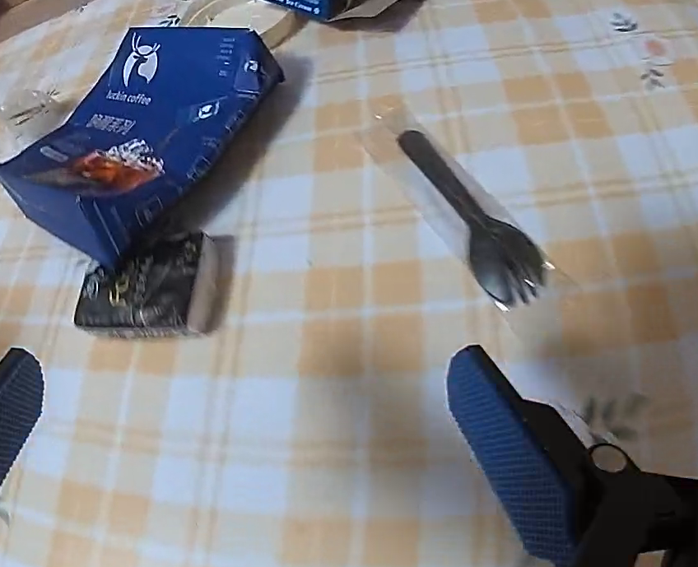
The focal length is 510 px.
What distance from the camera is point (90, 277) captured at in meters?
0.223

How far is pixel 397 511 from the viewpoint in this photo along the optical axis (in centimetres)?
16.8

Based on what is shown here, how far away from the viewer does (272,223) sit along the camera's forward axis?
0.239m

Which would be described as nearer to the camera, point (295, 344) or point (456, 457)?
point (456, 457)

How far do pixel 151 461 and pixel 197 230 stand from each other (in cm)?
10.7

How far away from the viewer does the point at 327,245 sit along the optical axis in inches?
8.91

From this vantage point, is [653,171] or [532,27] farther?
[532,27]

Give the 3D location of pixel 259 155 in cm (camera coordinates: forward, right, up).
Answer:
(26.2, -4.7, 6.8)

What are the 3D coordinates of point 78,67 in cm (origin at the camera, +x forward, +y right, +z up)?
(36.7, -23.2, 18.6)

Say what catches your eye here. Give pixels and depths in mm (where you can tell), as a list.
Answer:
- clear sleeve (473, 220)
- black wrapper (152, 290): 210 mm

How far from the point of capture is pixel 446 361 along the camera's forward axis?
0.191 m

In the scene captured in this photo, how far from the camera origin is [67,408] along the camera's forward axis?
0.690ft

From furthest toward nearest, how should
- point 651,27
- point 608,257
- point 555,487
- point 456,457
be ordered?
point 651,27 > point 608,257 > point 456,457 > point 555,487

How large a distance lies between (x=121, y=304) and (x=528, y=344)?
0.172 meters

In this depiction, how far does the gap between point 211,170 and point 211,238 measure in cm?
4.6

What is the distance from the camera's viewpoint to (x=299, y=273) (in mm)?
222

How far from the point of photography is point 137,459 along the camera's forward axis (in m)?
0.193

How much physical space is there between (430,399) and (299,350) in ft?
0.186
